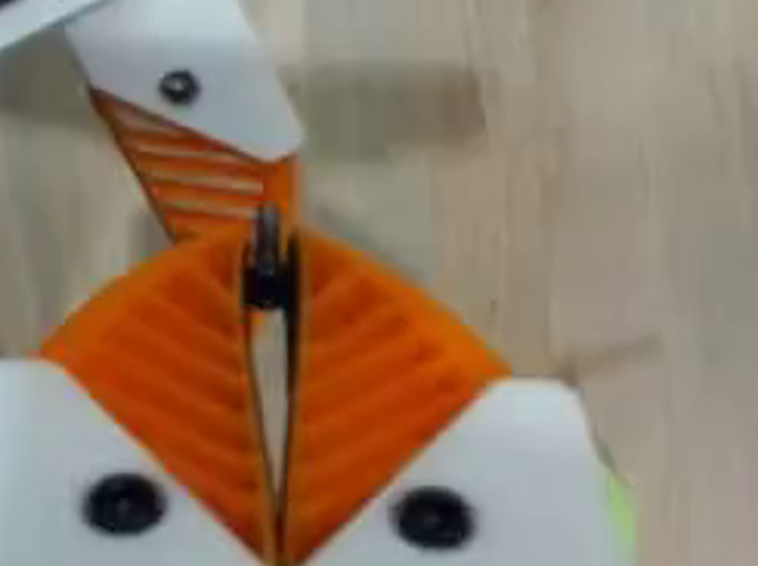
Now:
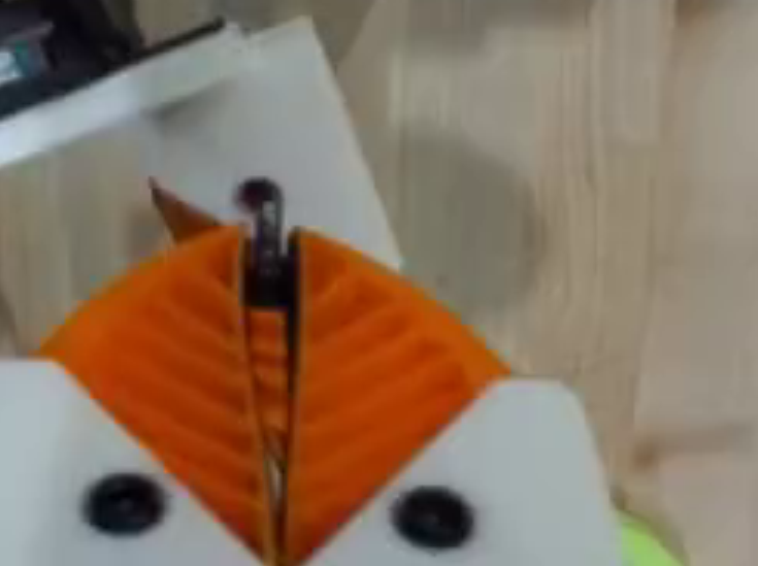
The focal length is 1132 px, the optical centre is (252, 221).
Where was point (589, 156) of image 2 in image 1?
[477, 106]
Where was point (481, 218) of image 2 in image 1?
[389, 172]
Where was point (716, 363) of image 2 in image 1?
[614, 282]
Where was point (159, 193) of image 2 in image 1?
[93, 93]
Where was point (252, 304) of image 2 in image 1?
on the gripper
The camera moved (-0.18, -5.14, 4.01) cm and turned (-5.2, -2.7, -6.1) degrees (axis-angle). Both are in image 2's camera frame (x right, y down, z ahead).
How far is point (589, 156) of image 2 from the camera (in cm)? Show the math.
In image 1: (477, 106)
Lens distortion: small
With the camera's turn undone = (477, 106) rotated by (5.2, 2.7, 6.1) degrees = (553, 27)
Parallax in y = 27 - 156 = -129 px
Pixels from centre = 27 - 221 = -194 px
Depth = (focal length * move down - pixels from centre * move ahead) / parallax = (1132 * (-5.14) - (-194) * 4.01) / (-129) = (-5818.48 - (-777.94)) / (-129) = -5040.54 / (-129) = 39.1 cm
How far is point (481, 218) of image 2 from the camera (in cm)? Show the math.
In image 1: (389, 172)
Lens distortion: small
With the camera's turn undone = (389, 172) rotated by (5.2, 2.7, 6.1) degrees = (455, 86)
Parallax in y = 86 - 218 = -132 px
Pixels from centre = 86 - 221 = -135 px
Depth = (focal length * move down - pixels from centre * move ahead) / parallax = (1132 * (-5.14) - (-135) * 4.01) / (-132) = (-5818.48 - (-541.35)) / (-132) = -5277.13 / (-132) = 40.0 cm
